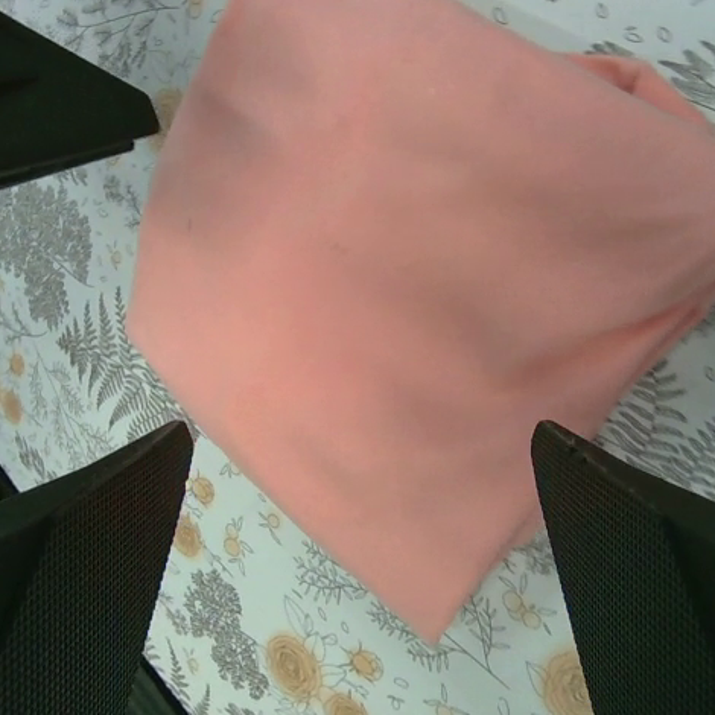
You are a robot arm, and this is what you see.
my fingertips and the cloth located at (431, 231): how far apart? Roughly is fine.
Roughly 10 centimeters.
